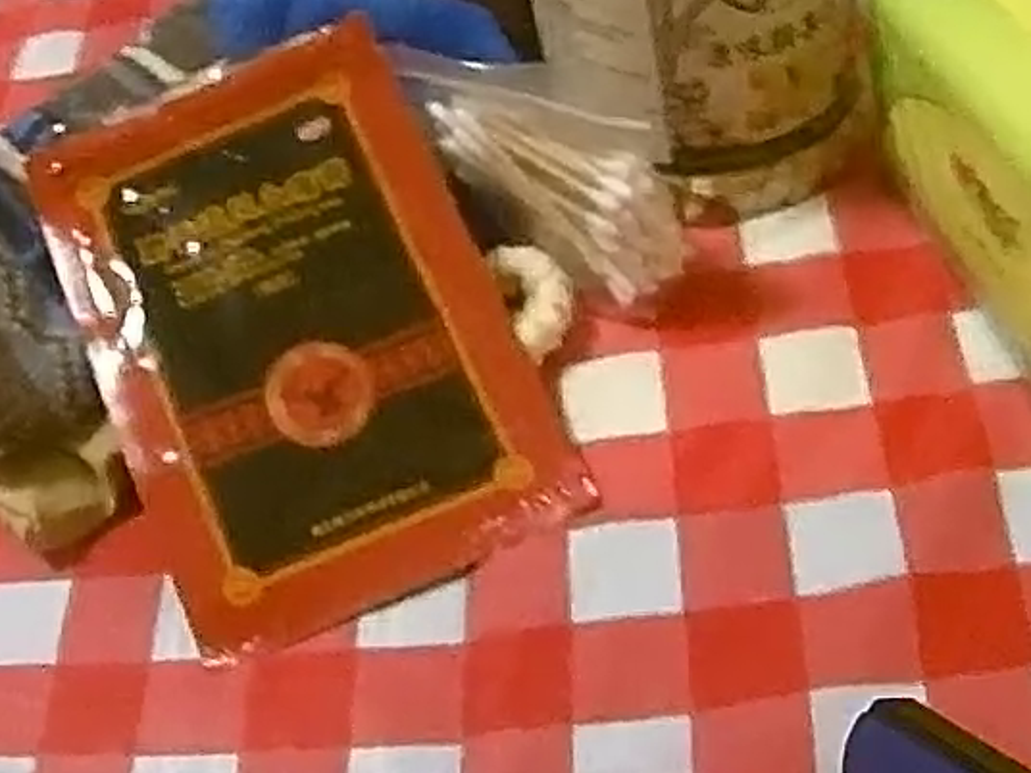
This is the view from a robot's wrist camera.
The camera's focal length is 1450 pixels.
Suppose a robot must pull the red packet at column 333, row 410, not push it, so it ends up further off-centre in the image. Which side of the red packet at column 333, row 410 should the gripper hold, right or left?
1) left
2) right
1
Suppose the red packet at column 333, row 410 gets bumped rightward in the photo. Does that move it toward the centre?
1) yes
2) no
1
